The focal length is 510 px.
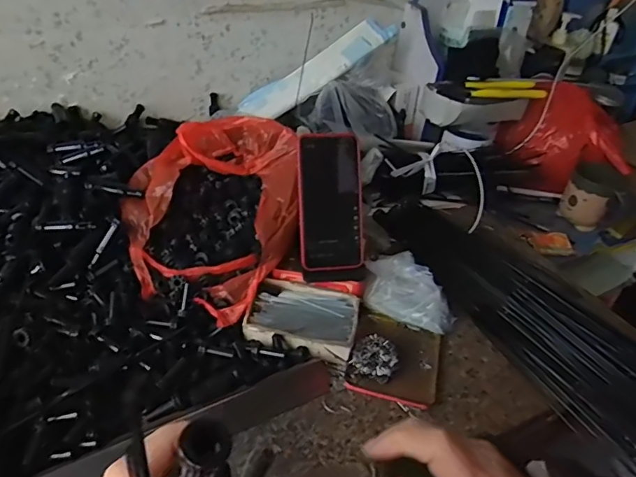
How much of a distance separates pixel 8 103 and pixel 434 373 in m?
0.696

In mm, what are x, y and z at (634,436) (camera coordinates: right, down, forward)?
(336, 211, 544)

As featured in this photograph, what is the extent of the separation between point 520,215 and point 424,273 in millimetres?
386

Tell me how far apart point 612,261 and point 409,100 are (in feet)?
1.827

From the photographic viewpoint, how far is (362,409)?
551mm

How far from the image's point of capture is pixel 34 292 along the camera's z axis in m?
0.566

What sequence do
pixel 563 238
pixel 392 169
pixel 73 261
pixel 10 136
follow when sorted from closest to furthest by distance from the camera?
pixel 73 261 < pixel 10 136 < pixel 392 169 < pixel 563 238

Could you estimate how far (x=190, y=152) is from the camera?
68.2 cm

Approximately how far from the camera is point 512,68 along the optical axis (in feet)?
3.344

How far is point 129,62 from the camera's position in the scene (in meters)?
0.797

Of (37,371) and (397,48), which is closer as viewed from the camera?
(37,371)

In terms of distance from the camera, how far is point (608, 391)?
57.2 centimetres

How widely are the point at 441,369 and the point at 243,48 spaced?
611 millimetres

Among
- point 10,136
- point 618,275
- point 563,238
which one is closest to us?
point 10,136

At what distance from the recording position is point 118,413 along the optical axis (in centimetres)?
51.1

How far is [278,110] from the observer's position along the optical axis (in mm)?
890

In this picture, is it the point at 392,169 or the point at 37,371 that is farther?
the point at 392,169

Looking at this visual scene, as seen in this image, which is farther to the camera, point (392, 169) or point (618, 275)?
point (618, 275)

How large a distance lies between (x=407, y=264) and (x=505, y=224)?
0.346 metres

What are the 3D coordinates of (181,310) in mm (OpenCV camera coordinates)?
(-154, 81, 576)

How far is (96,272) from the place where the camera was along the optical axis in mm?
597

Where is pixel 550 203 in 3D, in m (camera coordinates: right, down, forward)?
(0.450, -0.068, 0.988)

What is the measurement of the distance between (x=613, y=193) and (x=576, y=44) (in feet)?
1.589
